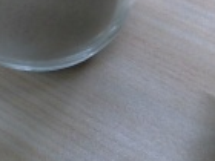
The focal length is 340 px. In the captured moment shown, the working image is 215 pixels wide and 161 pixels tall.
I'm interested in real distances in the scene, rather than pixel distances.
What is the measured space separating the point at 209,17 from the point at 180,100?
0.028m

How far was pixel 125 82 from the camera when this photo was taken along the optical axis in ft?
0.299

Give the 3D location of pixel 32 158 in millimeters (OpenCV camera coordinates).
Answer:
(-18, 19, 80)

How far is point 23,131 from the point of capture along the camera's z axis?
3.21 inches

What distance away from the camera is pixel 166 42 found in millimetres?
98

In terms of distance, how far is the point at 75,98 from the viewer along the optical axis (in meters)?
0.087

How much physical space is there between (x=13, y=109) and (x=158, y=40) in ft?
0.147

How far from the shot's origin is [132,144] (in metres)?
0.085

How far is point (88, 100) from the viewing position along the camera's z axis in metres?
0.088

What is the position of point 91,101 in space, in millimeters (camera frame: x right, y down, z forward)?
(-4, 5, 88)

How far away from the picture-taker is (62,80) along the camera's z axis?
3.49 inches

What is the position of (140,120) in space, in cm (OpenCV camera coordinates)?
(0.8, 1.0, 8.8)

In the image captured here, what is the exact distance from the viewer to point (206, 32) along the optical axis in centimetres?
10.1

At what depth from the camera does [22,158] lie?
79 mm
